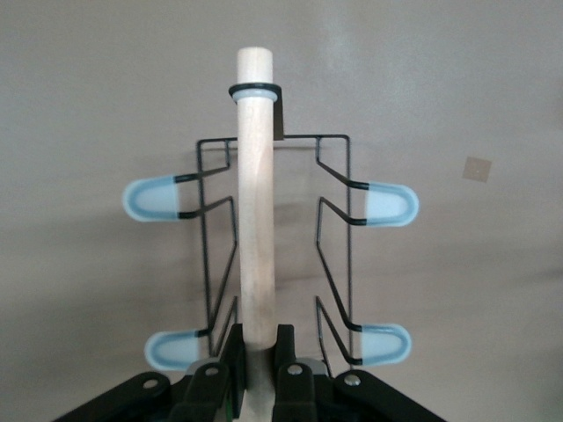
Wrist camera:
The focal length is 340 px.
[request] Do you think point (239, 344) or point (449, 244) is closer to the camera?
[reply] It's point (239, 344).
